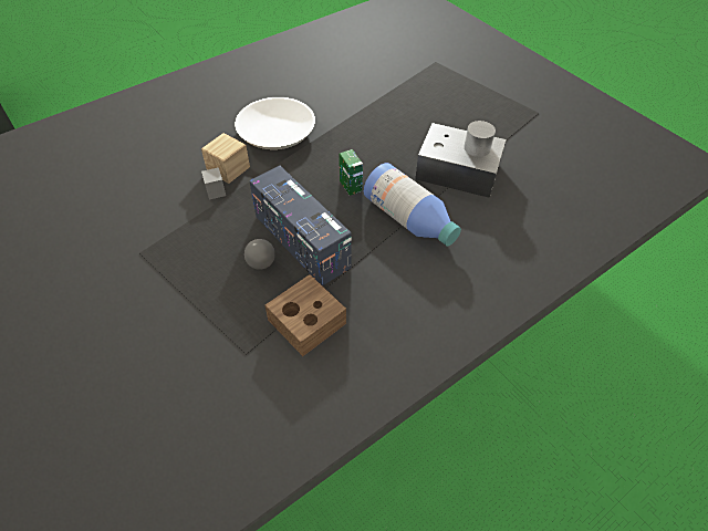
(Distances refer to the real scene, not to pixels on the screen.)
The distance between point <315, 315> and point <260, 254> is 117 millimeters.
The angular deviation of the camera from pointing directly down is 38 degrees.
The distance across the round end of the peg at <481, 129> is 39 millimeters.
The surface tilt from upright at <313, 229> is 90 degrees.
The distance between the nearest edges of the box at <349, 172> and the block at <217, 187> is 170 millimeters.
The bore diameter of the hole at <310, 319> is 17 millimeters.
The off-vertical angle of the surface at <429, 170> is 0 degrees.
